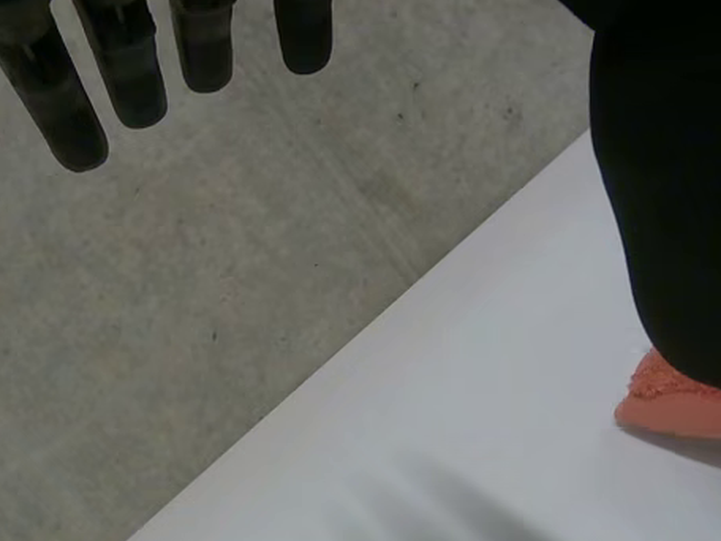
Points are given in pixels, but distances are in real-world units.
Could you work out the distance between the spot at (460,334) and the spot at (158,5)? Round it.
44 cm

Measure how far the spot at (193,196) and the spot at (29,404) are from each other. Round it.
26 cm

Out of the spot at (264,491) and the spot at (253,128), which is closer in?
The spot at (264,491)

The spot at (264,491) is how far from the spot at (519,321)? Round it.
23 cm

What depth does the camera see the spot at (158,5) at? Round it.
62 cm

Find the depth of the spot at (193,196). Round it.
63 cm

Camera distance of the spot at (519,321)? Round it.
43 cm

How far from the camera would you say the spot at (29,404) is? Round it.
58 cm

